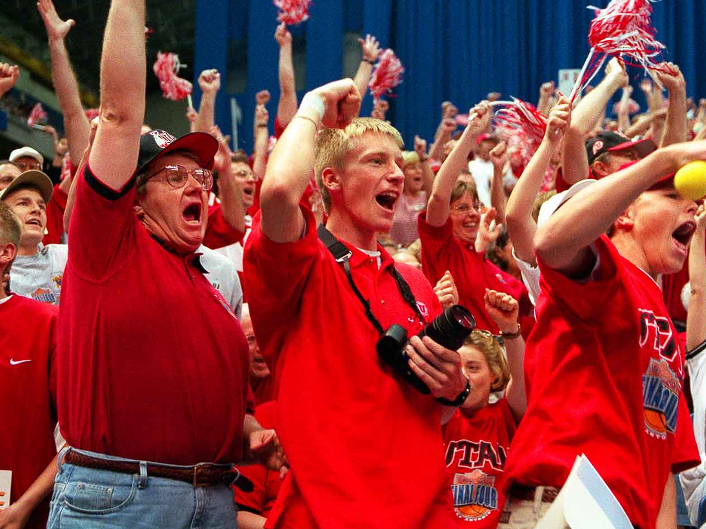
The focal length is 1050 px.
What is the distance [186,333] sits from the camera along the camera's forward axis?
2602 mm

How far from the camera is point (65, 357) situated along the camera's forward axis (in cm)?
267

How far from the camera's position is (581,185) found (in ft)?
7.88

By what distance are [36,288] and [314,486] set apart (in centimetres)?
263

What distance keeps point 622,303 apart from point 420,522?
0.68 m

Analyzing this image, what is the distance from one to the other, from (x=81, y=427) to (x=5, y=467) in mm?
709

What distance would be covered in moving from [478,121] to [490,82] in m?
9.73

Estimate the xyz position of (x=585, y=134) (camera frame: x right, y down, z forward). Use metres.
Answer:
(0.77, -0.43, 3.49)

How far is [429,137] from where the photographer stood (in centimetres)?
1392

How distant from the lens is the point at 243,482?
311 centimetres

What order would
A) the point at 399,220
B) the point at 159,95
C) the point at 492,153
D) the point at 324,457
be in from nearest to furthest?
the point at 324,457 → the point at 492,153 → the point at 399,220 → the point at 159,95

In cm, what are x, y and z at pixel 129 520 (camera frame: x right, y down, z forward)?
(-54, 62, 250)

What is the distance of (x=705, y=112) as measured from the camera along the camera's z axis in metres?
10.6

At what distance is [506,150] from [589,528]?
3555 mm

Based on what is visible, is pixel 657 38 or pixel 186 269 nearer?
pixel 186 269

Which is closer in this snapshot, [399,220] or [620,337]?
[620,337]

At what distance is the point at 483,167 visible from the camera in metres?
8.98

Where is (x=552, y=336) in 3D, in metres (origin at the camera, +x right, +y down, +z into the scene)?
(0.49, 0.18, 2.59)

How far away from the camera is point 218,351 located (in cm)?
266

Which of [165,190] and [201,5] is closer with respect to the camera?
[165,190]

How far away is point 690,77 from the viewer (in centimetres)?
1310

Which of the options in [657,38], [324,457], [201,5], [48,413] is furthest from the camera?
[201,5]

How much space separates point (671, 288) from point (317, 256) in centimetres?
366
